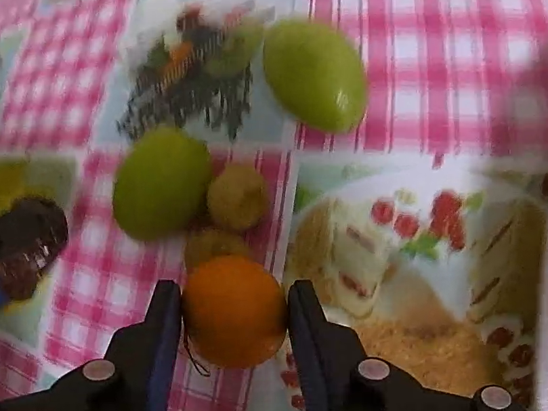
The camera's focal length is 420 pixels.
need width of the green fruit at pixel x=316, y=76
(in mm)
39 mm
